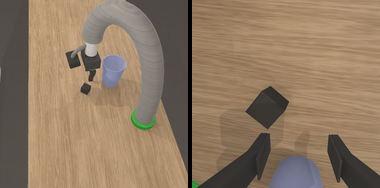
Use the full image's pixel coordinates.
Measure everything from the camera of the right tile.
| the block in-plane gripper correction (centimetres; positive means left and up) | [+3, +2] |
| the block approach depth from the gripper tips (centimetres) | 2 |
